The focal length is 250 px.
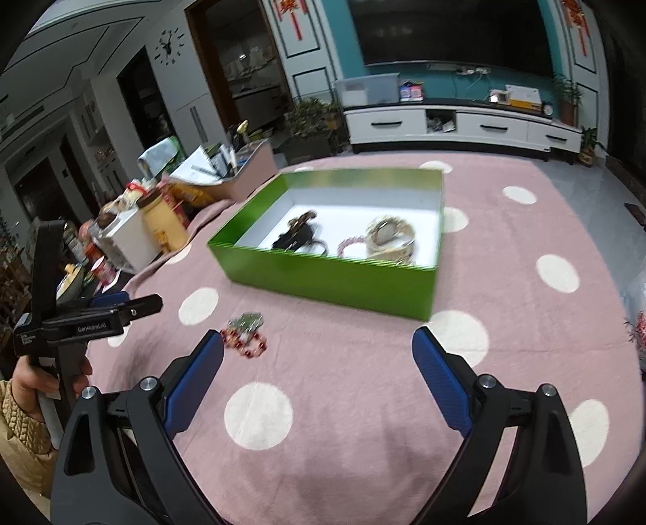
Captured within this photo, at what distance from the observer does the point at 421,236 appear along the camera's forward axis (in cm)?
32.1

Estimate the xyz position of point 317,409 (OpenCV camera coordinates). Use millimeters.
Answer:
(-1, 129, 191)

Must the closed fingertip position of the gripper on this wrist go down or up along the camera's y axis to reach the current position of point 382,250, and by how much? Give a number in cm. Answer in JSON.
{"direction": "up", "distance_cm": 5.1}

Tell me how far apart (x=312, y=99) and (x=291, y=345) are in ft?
6.740

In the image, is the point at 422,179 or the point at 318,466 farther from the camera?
the point at 422,179

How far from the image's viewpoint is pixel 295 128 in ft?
6.192

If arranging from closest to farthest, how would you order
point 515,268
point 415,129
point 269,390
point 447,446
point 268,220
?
point 447,446
point 269,390
point 515,268
point 268,220
point 415,129

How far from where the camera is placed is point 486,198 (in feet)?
1.152

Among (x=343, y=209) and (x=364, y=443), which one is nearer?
(x=364, y=443)

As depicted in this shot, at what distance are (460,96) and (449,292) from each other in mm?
2089

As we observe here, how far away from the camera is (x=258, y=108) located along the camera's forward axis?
296.3 cm

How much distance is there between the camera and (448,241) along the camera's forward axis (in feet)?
0.991

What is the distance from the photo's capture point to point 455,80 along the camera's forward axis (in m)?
1.362

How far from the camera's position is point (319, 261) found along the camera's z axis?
23.0 cm

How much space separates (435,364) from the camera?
8.5 centimetres

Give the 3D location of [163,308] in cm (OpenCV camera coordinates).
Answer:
(-25.3, 7.6, 34.3)

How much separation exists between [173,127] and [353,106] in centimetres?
237.5

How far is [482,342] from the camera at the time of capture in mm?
191

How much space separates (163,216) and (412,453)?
543 mm

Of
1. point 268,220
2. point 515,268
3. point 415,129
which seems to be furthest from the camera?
point 415,129

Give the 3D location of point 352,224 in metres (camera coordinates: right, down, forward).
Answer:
(0.051, -0.059, 0.379)

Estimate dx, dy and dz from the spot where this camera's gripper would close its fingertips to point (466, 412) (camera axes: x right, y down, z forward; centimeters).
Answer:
(4.5, 1.1, -7.2)

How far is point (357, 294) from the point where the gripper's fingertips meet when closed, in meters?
0.119

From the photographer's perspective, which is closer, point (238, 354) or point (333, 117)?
point (238, 354)

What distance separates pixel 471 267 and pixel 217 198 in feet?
1.833

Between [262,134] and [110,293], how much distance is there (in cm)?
355.0

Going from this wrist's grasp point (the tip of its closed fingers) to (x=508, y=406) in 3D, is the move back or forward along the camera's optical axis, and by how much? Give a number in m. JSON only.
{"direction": "back", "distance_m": 0.079}
